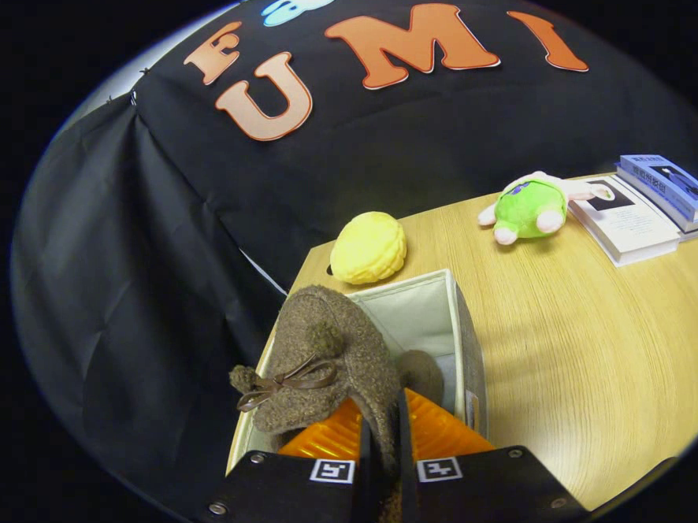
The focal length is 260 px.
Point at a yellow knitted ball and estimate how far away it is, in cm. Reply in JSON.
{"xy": [367, 248], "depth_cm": 45.7}
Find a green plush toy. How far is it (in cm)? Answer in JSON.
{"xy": [531, 208], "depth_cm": 33.2}
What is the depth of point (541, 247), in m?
0.385
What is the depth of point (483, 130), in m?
0.481
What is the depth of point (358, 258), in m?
0.462
